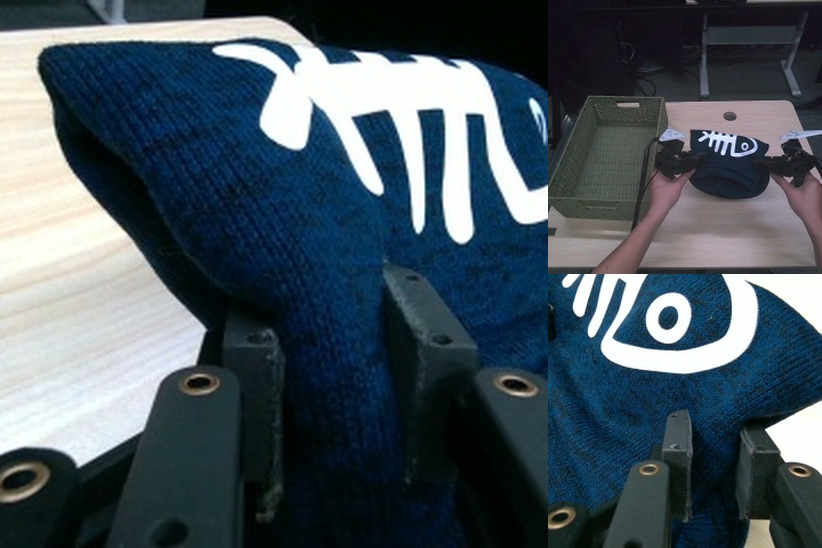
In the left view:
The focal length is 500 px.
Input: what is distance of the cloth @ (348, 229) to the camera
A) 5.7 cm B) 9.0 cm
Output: B)
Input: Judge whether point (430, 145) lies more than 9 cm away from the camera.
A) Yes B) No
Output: A)
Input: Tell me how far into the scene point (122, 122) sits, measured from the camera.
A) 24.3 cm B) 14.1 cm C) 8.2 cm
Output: C)
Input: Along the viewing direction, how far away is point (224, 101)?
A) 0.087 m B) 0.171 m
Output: A)
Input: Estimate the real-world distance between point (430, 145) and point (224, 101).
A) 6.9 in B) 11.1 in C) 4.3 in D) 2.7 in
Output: D)
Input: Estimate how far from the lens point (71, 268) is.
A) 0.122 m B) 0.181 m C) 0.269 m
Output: C)
